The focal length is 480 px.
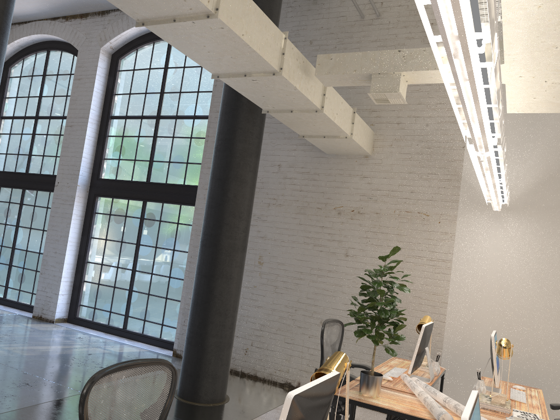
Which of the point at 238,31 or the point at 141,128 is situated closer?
the point at 238,31

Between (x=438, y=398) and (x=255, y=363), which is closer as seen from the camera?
(x=438, y=398)

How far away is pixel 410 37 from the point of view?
236 inches

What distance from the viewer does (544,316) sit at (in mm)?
4987

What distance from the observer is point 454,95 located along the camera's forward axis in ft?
18.6

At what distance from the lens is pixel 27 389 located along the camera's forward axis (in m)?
4.75

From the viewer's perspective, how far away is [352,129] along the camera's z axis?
5.23 meters

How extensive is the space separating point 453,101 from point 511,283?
11.5 ft

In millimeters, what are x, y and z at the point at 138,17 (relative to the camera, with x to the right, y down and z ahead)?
(-891, -1263, 3058)

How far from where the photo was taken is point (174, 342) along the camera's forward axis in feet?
23.9

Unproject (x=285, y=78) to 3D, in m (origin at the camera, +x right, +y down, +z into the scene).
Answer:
(0.04, -1.08, 3.77)

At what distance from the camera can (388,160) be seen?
591 cm

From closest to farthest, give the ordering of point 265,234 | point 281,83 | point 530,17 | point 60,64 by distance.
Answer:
1. point 530,17
2. point 281,83
3. point 265,234
4. point 60,64

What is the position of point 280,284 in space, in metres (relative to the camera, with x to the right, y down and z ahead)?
(0.00, 0.87, 6.33)

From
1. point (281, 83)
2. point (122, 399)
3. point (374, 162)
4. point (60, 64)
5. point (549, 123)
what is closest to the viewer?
point (122, 399)

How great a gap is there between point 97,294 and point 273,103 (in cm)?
528

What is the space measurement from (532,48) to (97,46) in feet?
24.5

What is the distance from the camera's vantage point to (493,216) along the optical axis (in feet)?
17.5

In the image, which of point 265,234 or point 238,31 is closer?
point 238,31

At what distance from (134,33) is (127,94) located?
1.04 metres

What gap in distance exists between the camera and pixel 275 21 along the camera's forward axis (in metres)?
5.48

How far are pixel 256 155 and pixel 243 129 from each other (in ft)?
1.04

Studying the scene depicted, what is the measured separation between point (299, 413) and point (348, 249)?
444 centimetres
